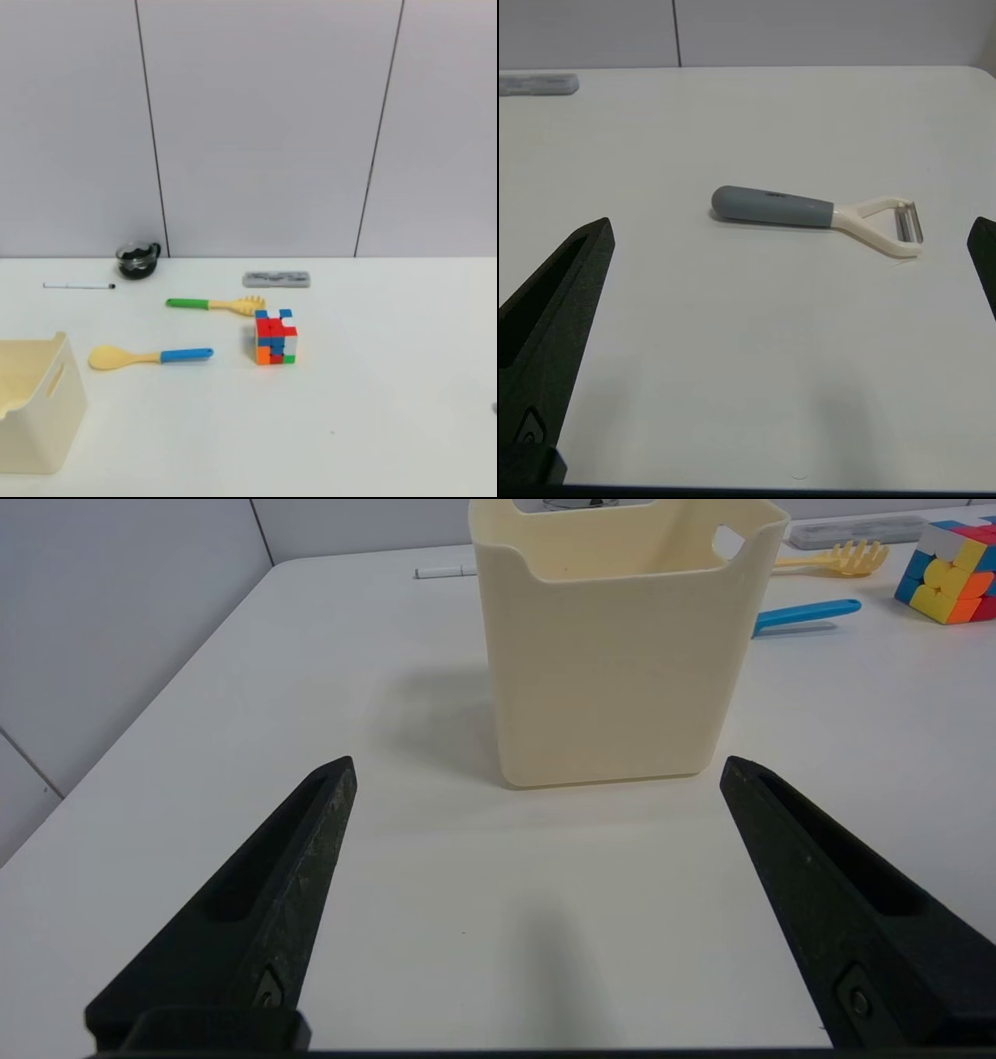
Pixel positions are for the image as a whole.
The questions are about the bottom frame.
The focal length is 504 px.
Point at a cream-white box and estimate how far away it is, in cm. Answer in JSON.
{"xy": [614, 656], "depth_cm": 21.8}
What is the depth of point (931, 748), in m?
0.27
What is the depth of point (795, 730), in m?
0.29
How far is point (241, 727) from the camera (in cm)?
33.6
